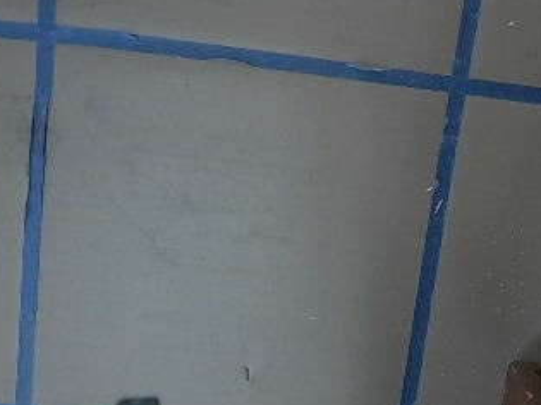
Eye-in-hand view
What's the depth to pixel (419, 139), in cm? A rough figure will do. 47 centimetres
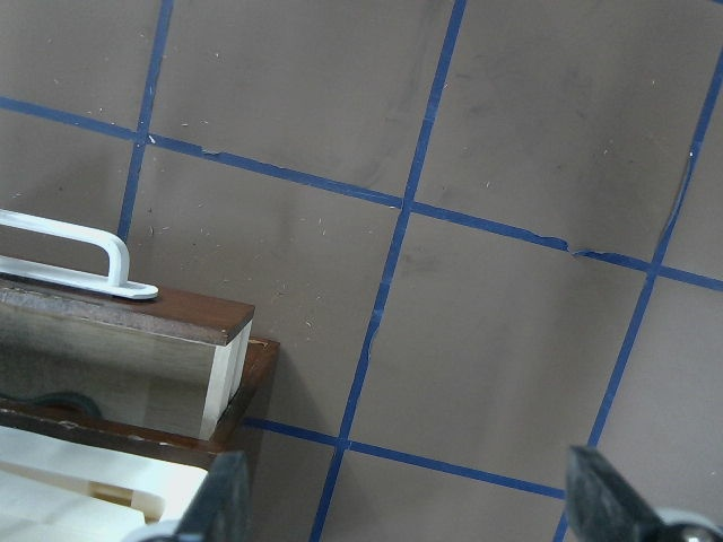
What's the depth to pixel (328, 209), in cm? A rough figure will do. 48 centimetres
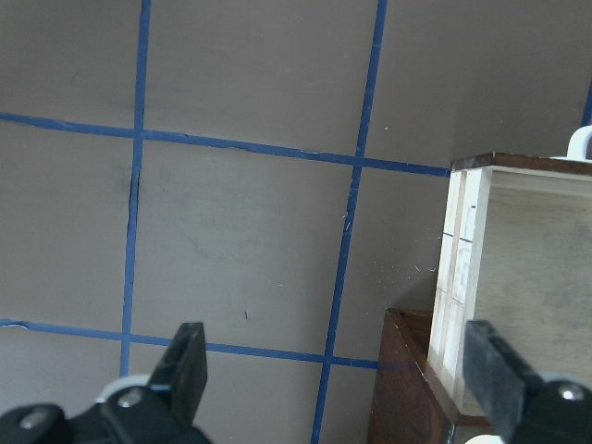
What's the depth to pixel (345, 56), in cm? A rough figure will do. 45 centimetres
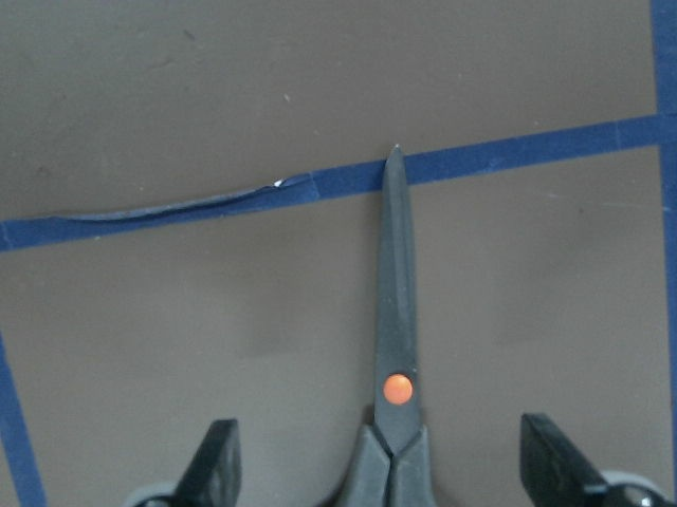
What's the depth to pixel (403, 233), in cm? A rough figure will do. 16 centimetres
